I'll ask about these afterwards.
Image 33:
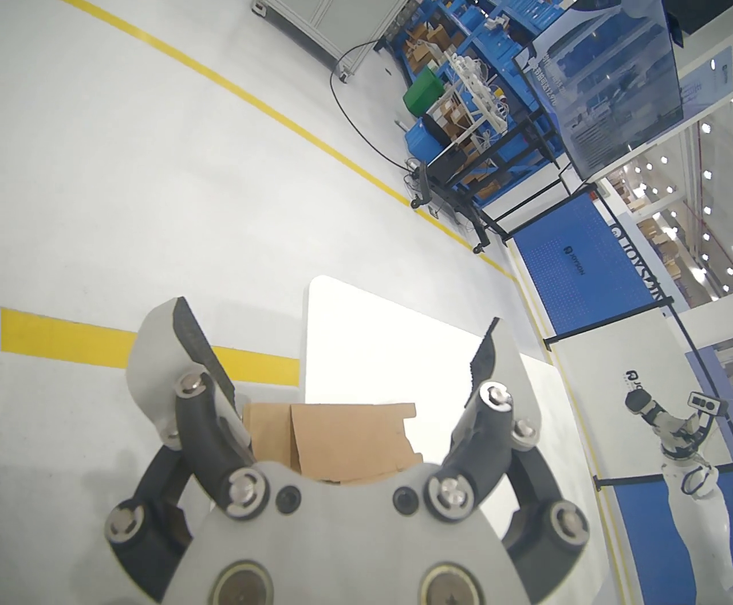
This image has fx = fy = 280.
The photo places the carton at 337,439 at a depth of 0.28 m.
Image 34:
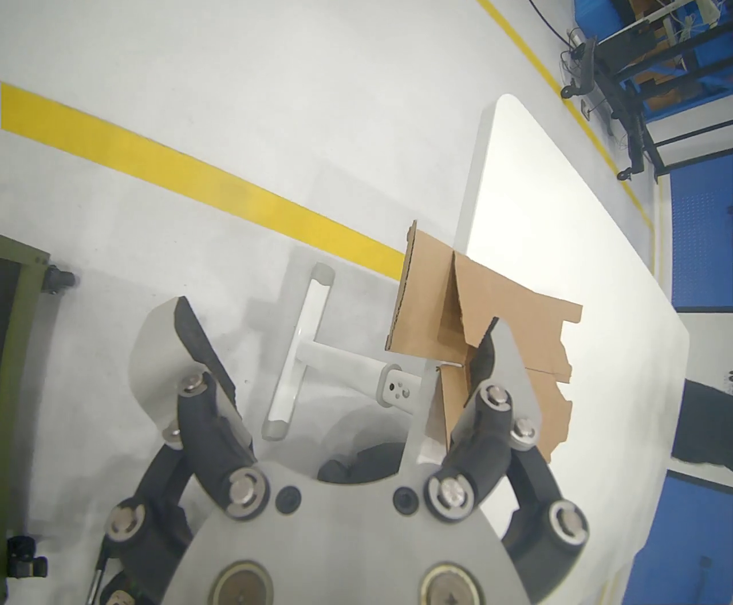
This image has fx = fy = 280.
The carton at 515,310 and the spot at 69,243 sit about 0.79 m from each other.
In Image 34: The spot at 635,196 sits 2.23 m from the camera.
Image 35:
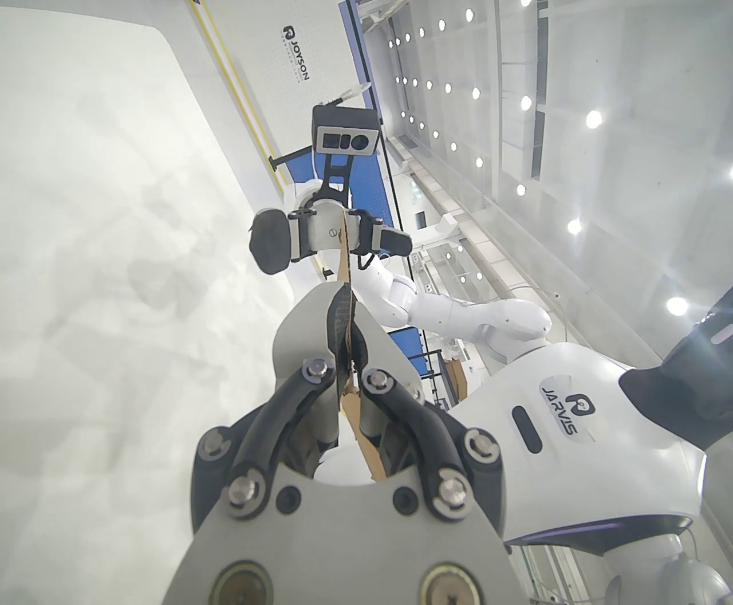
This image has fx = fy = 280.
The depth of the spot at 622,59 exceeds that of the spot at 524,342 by 2.12 m.
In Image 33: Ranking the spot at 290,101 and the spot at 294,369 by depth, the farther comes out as the spot at 290,101.
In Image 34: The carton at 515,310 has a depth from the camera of 0.22 m.
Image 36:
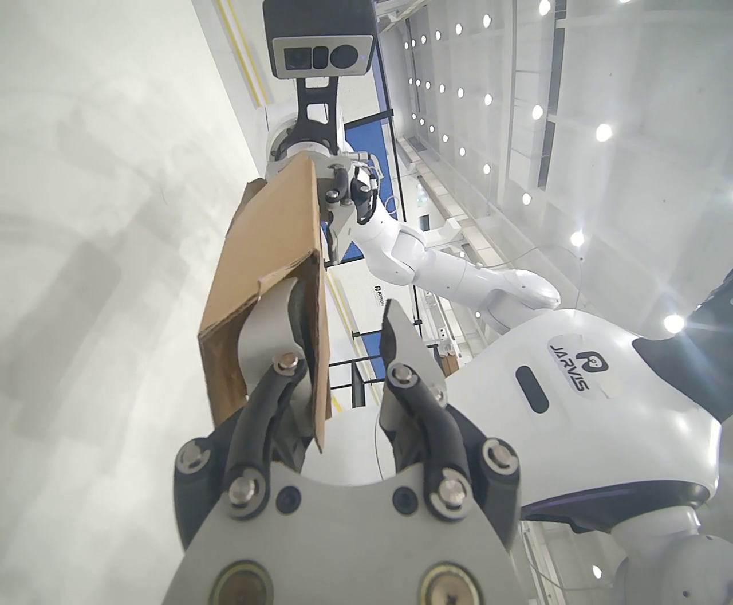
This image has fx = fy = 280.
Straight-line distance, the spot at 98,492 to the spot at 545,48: 6.00 m.
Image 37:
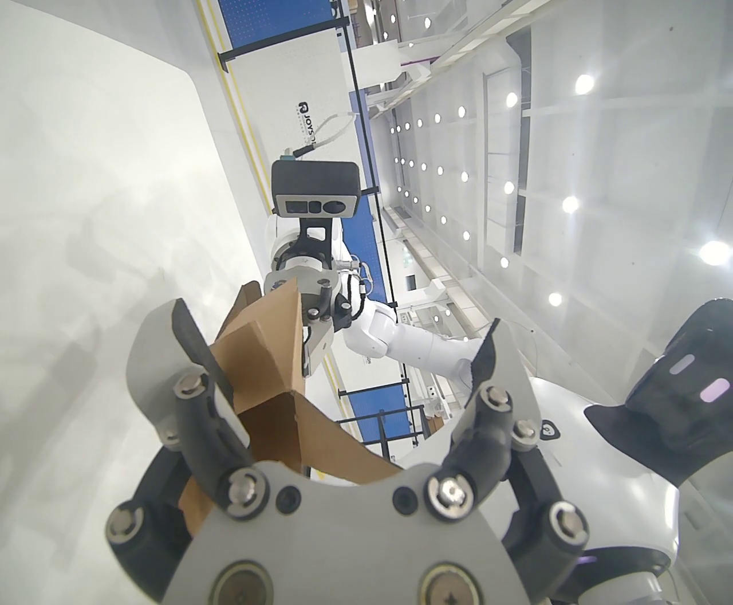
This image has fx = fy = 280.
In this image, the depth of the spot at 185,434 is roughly 0.06 m.
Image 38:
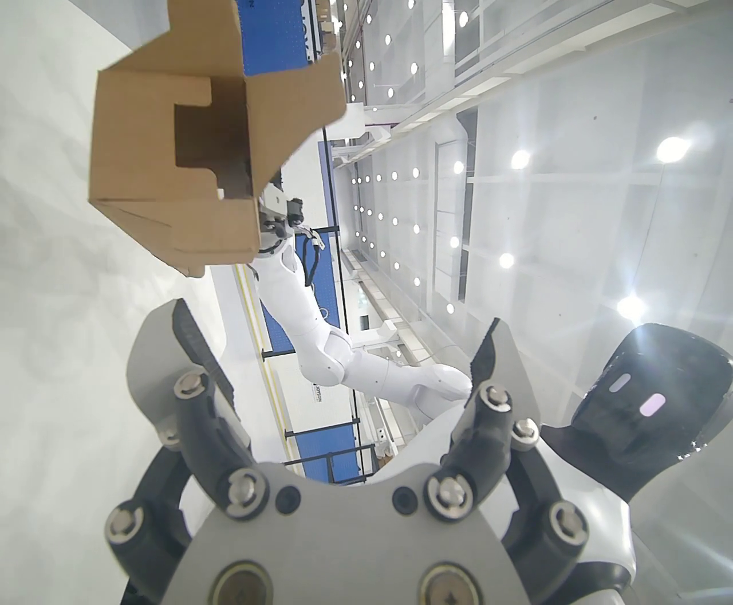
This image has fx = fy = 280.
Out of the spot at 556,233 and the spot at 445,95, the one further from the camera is the spot at 445,95.
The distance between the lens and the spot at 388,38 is 5.52 m.
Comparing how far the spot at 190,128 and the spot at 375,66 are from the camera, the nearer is the spot at 190,128.
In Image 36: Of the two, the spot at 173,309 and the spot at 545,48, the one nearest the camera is the spot at 173,309.
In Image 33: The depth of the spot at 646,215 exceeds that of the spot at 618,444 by 0.71 m.
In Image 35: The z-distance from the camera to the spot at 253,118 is 2.49 m.
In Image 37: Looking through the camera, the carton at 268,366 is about 0.13 m away.
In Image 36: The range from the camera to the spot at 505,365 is 0.41 m.
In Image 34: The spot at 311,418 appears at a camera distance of 0.76 m.
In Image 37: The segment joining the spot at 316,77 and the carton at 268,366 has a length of 3.08 m.
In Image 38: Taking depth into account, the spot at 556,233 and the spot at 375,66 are 5.77 m apart.
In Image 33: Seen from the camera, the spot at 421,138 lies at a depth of 2.70 m.
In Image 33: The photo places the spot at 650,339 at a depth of 2.33 m.
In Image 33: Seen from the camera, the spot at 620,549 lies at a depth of 2.14 m.
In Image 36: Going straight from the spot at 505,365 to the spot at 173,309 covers 0.45 m.
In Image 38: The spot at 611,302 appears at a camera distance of 3.22 m.
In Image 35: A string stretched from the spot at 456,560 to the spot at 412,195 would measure 7.31 m.
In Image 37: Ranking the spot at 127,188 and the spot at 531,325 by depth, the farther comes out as the spot at 531,325.
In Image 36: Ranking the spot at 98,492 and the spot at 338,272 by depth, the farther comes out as the spot at 338,272.
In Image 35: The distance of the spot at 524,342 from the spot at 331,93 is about 2.74 m.
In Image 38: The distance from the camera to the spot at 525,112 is 3.71 m.
